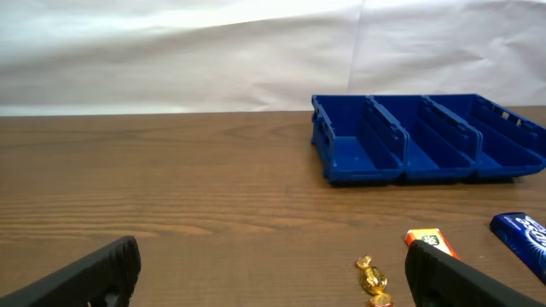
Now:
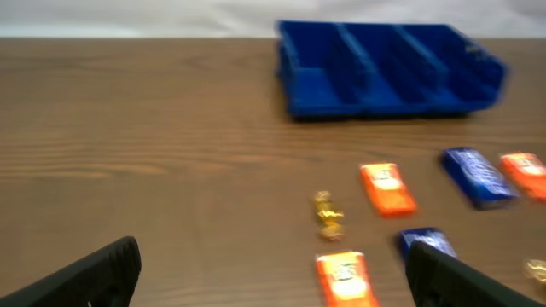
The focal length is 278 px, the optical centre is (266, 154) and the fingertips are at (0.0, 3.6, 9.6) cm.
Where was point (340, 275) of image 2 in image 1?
out of view
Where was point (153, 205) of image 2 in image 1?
[197, 265]
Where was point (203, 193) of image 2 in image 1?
[245, 255]
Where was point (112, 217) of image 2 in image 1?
[157, 276]
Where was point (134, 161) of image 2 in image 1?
[180, 222]
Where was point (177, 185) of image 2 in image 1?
[220, 246]
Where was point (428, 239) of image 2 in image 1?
out of view
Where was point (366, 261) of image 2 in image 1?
out of view
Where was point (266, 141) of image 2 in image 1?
[305, 204]
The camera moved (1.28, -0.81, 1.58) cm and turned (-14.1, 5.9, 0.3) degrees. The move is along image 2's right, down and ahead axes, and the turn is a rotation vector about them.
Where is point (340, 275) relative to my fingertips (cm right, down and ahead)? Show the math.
In image 1: out of view, so can't triangulate
Estimated depth ≈ 23.9 cm
Right of the camera = (x − centre x) × depth / focal length = (340 − 266) × 23.9 / 278 = 6.4 cm
Down from the camera = (y − centre y) × depth / focal length = (275 − 154) × 23.9 / 278 = 10.4 cm
From the fingertips = (right, down, depth) − fingertips = (6.4, 10.4, 23.9) − (0.0, 3.6, 9.6) = (6.4, 6.8, 14.3) cm
If I closed now, would that point be between the fingertips? no
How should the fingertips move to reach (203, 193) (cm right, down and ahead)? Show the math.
In image 1: (245, 255)
Lens distortion: small
With the camera's turn undone = (245, 255) rotated by (14.1, -5.9, -0.3) degrees = (218, 183)
Disparity in x = 218 − 203 = 15 px
Pixels from centre = 218 − 266 = -48 px
Depth = (focal length × move right − pixels from centre × move ahead) / disparity = (278 × 1.28 − (-48) × 1.58) / 15 = (355.84 − (-75.84)) / 15 = 431.68 / 15 = 28.8 cm
Right of the camera = (x − centre x) × depth / focal length = (203 − 266) × 28.8 / 278 = -6.5 cm
Down from the camera = (y − centre y) × depth / focal length = (193 − 154) × 28.8 / 278 = 4.0 cm
From the fingertips = (right, down, depth) − fingertips = (-6.5, 4.0, 28.8) − (0.0, 3.6, 9.6) = (-6.5, 0.4, 19.2) cm
If I closed now, would that point be between the fingertips? no
